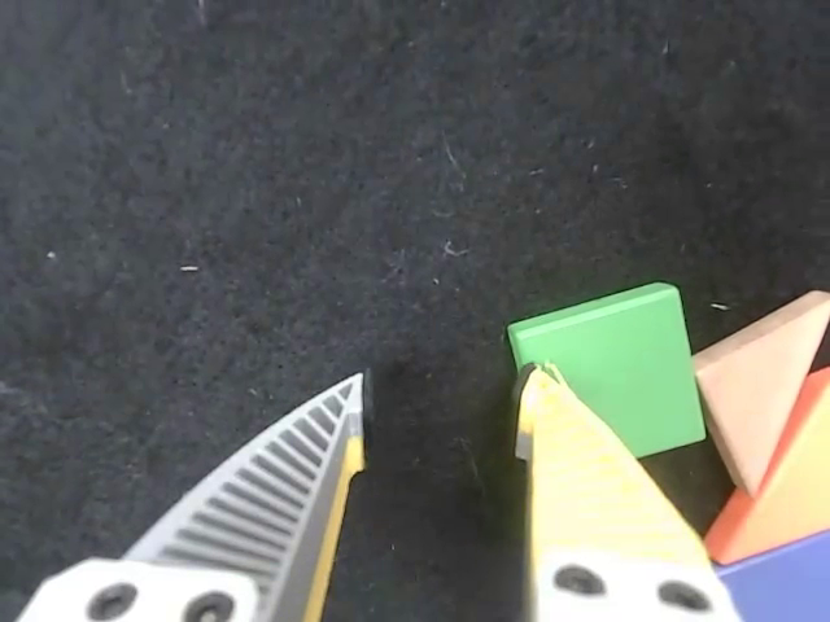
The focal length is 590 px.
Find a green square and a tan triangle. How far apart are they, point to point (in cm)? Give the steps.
Green square: at (620, 350), depth: about 12.0 cm
Tan triangle: at (754, 372), depth: about 12.5 cm
Difference in the image plane: about 3.0 cm
Depth difference = 12.5 - 12.0 = 0.5 cm
Straight-line distance = sqrt(difference in the image plane^2 + depth difference^2) = sqrt(3.0^2 + 0.5^2) = 3.0 cm
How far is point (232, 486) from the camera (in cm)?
9.1
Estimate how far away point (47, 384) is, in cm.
12.2
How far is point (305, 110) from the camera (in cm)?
11.4
